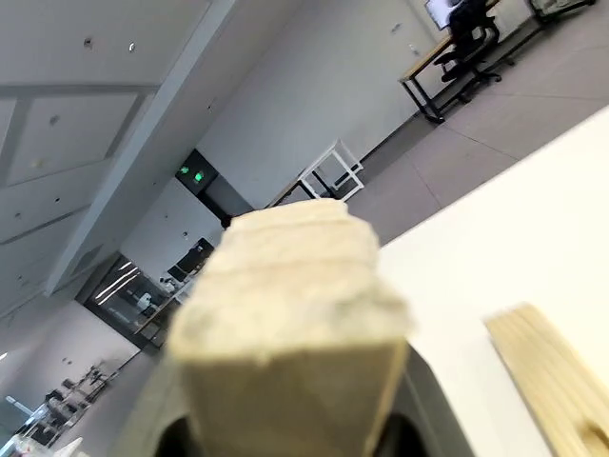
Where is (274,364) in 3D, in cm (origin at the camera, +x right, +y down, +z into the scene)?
(-0.4, 1.9, 4.7)

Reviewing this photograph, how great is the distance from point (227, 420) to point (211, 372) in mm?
11

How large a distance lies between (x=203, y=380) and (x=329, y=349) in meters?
0.023

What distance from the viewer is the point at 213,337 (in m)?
0.050

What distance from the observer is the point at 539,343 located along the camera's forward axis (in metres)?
0.208

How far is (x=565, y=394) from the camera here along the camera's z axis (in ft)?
0.569

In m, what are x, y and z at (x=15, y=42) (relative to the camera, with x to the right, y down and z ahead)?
(-1.478, -1.080, 1.430)

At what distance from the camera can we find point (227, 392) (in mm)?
50

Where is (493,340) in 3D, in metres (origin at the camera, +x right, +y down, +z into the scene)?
(0.161, 0.075, 0.242)

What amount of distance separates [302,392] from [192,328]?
0.074ft

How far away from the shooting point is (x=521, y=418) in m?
0.188

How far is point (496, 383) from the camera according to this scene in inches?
8.53

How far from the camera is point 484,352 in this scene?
240mm

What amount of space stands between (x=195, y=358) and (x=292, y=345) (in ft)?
0.054

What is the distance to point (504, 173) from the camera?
388 millimetres

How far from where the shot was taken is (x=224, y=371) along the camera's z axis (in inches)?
1.90

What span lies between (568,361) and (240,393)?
23.3 centimetres
